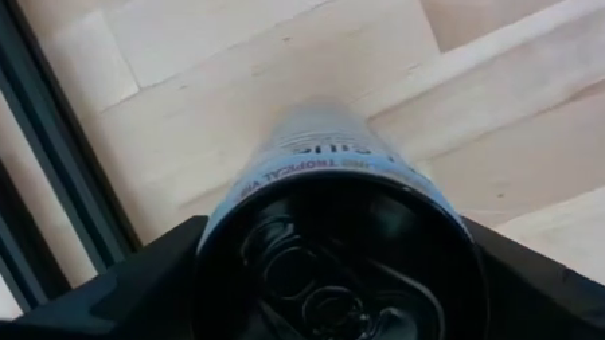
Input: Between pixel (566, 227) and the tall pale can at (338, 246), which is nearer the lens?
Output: tall pale can at (338, 246)
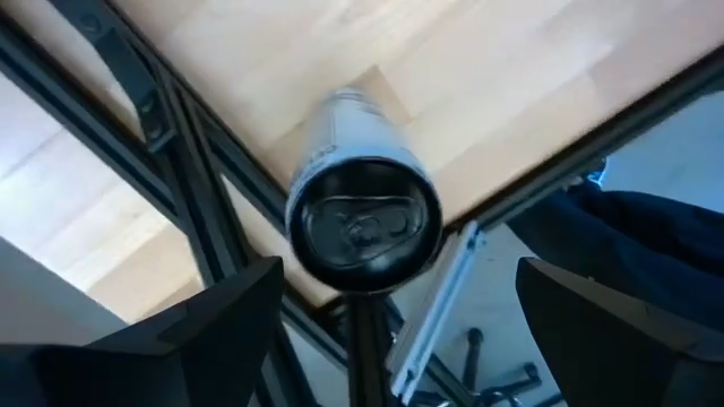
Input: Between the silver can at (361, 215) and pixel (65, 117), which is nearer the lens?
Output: silver can at (361, 215)
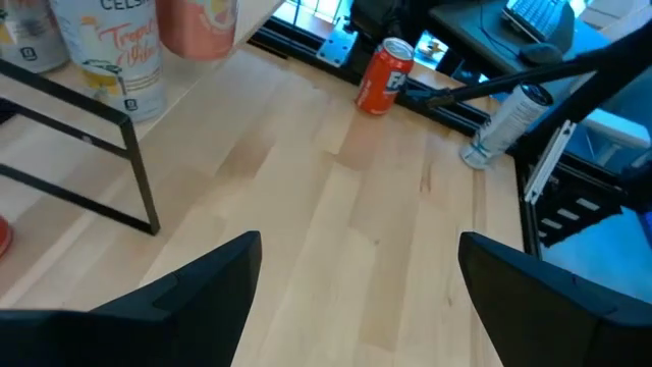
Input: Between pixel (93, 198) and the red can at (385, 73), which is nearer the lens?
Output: pixel (93, 198)
